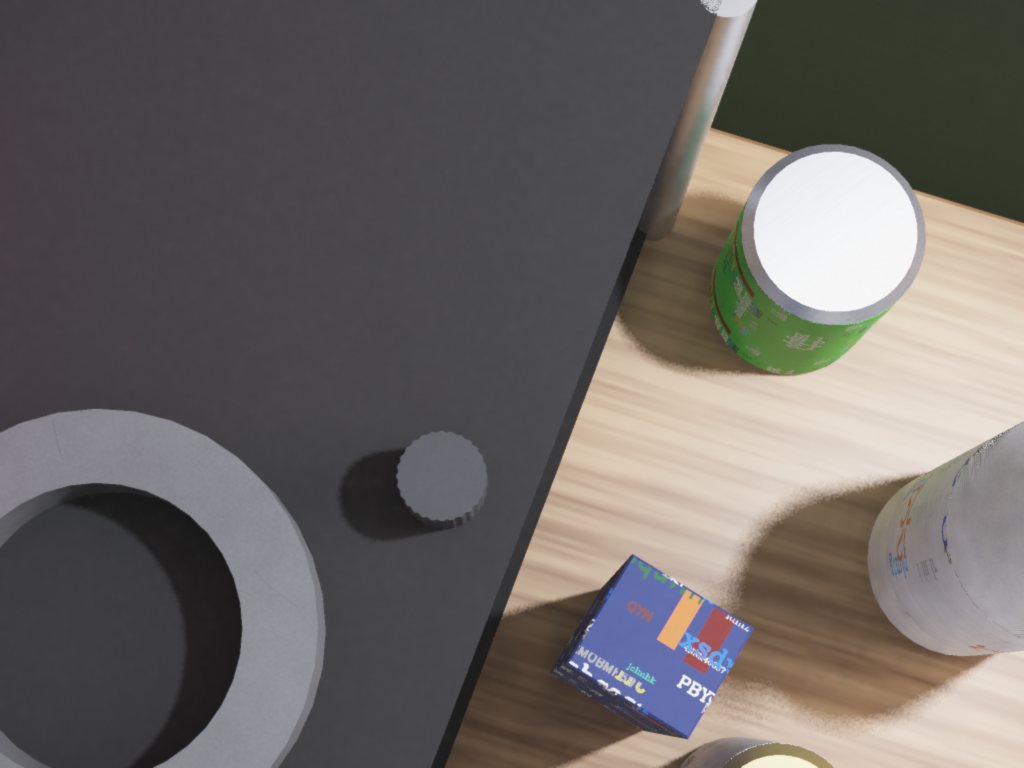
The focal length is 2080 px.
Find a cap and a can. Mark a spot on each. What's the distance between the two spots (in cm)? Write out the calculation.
Cap: at (442, 479), depth ≈ 53.5 cm
Can: at (816, 258), depth ≈ 73.6 cm
Difference in the image plane ≈ 14.4 cm
Depth difference = 73.6 - 53.5 = 20.1 cm
Distance = √(difference in the image plane² + depth difference²) = √(14.4² + 20.1²) = 24.7 cm
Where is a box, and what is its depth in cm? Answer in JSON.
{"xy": [652, 650], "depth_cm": 63.7}
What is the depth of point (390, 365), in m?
0.56
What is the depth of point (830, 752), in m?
0.83
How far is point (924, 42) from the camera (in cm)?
147.6
